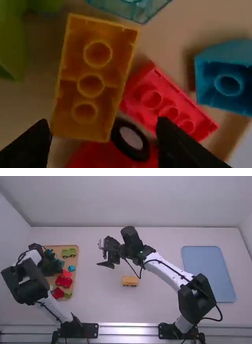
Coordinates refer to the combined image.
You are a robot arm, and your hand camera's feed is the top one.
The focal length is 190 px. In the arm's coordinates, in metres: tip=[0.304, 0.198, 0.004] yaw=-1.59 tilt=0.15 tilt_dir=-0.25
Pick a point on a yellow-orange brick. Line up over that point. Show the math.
Yellow-orange brick: at (91, 81)
Going straight down, the gripper lands at: (103, 121)
Offset right in the image ≈ -0.006 m
Offset up in the image ≈ 0.022 m
Image right, in the arm's axes = (cos(yaw), sin(yaw)) = (cos(-1.59), sin(-1.59)) = (-0.019, -1.000)
Image up, in the arm's axes = (-sin(yaw), cos(yaw)) = (1.000, -0.019)
Move = offset right × image right + offset up × image up = -0.006 × (-0.019, -1.000) + 0.022 × (1.000, -0.019) = (0.022, 0.006) m
New position = tip + move = (0.304, 0.198) + (0.022, 0.006) = (0.326, 0.204) m
Length of the move = √(0.022² + 0.006²) = 0.023 m
Already lined up (within 0.02 m)? 0.023 ≥ 0.02, so no
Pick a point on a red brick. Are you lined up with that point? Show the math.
Red brick: at (163, 106)
Going straight down, the gripper lands at: (103, 121)
Offset right in the image ≈ 0.036 m
Offset up in the image ≈ 0.000 m
Image right, in the arm's axes = (cos(yaw), sin(yaw)) = (cos(-1.59), sin(-1.59)) = (-0.019, -1.000)
Image up, in the arm's axes = (-sin(yaw), cos(yaw)) = (1.000, -0.019)
Move = offset right × image right + offset up × image up = 0.036 × (-0.019, -1.000) + 0.000 × (1.000, -0.019) = (-0.001, -0.036) m
New position = tip + move = (0.304, 0.198) + (-0.001, -0.036) = (0.303, 0.162) m
Length of the move = √((-0.001)² + (-0.036)²) = 0.036 m
Lined up (within 0.02 m)? 0.036 ≥ 0.02, so no
